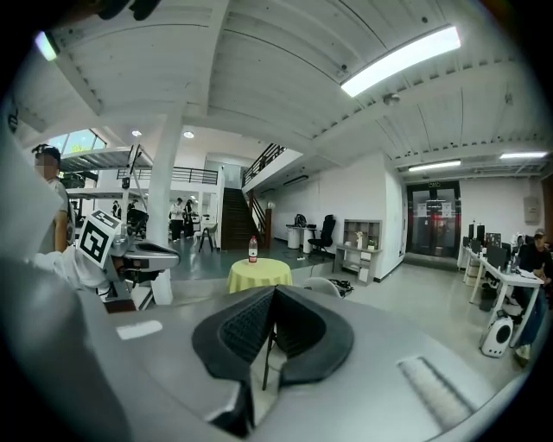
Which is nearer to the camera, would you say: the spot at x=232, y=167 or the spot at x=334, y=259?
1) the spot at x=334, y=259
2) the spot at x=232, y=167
1
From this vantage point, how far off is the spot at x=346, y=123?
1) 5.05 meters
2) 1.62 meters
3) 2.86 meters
2
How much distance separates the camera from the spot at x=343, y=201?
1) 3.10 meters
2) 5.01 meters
1
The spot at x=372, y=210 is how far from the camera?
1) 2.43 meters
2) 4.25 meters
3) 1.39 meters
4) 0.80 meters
1
